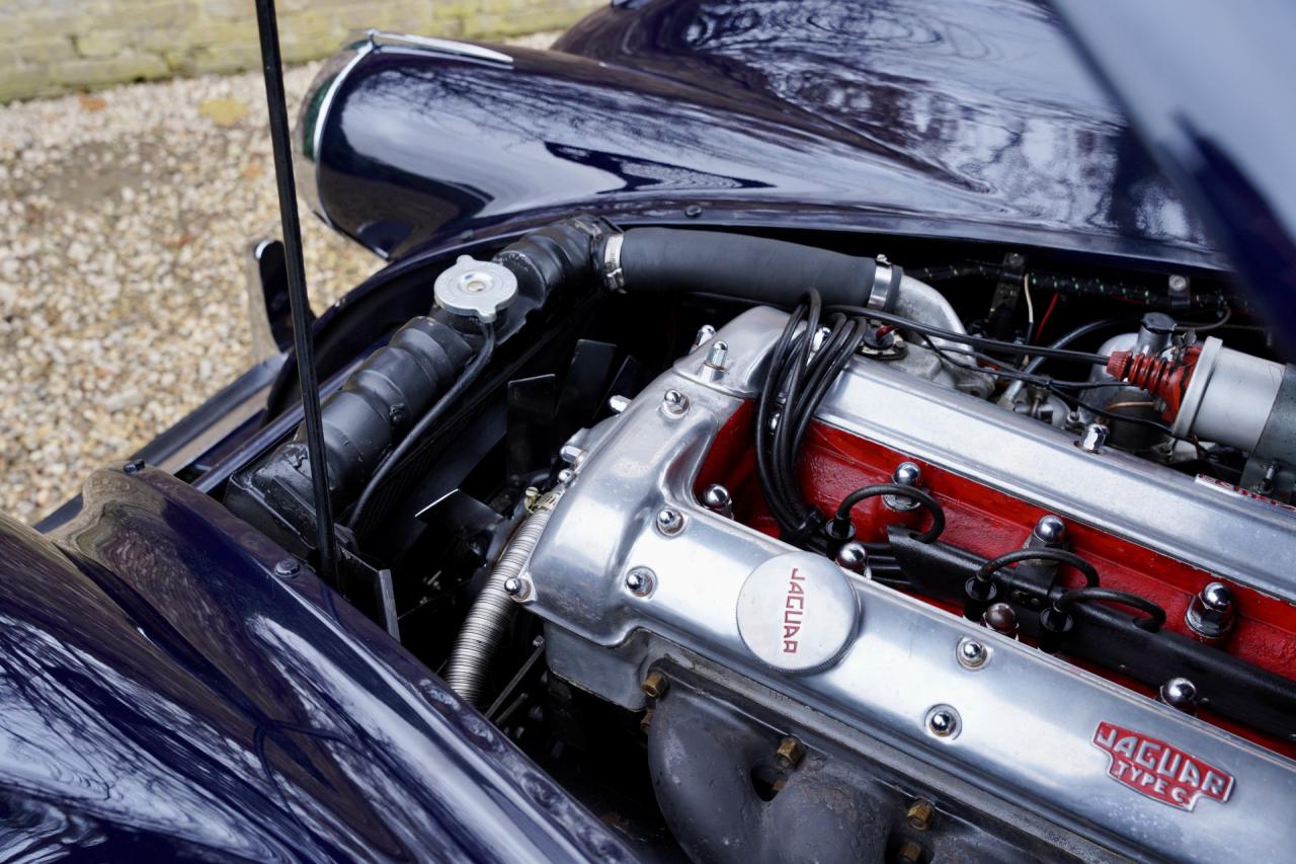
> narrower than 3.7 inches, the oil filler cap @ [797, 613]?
yes
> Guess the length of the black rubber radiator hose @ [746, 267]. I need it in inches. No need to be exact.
About 8 inches.
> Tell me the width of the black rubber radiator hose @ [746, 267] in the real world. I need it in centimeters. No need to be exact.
My estimate is 4 centimeters.
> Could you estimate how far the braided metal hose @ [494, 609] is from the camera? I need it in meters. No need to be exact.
The camera is 1.14 meters from the braided metal hose @ [494, 609].
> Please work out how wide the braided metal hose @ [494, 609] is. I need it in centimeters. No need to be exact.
roughly 3 centimeters
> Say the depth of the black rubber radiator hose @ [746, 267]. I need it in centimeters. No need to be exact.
Somewhere near 129 centimeters.
